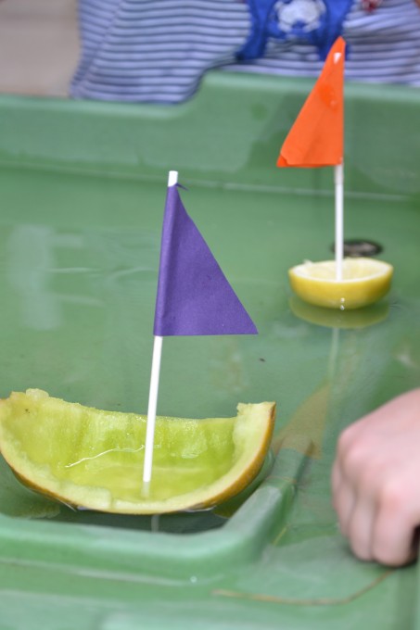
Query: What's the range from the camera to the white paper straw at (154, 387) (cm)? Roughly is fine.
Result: 74 centimeters from the camera.
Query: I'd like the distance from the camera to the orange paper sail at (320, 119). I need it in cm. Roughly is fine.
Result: Maybe 97 centimeters.
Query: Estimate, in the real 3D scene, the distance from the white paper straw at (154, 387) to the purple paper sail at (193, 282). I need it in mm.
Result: 55 millimeters or so.
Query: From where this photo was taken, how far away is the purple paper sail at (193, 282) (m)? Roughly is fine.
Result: Somewhere near 0.74 meters.
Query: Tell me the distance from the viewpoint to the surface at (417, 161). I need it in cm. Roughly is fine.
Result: Close to 115 centimeters.
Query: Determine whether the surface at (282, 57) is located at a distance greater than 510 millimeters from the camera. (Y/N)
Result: Y
